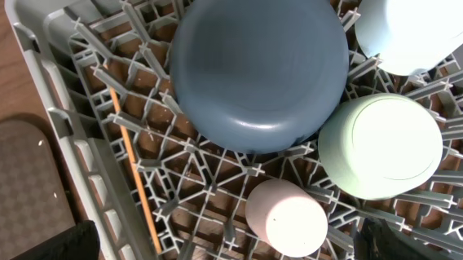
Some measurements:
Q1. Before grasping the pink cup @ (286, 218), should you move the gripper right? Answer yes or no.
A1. yes

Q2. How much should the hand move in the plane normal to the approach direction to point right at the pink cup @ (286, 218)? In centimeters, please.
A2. right 5.6 centimeters, down 8.8 centimeters

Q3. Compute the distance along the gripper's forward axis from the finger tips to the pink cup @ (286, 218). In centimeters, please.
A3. about 11.7 centimeters

